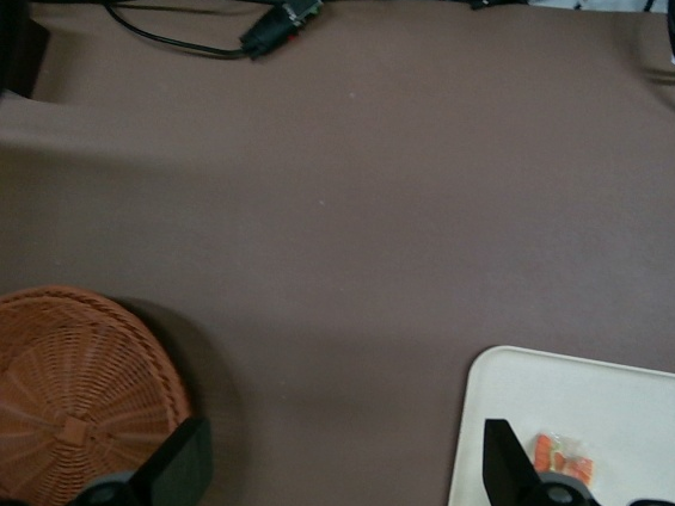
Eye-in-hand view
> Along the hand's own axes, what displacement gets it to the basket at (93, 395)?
Left: 27.9 centimetres, down: 11.6 centimetres and forward: 28.4 centimetres
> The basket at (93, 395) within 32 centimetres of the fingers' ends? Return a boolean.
False
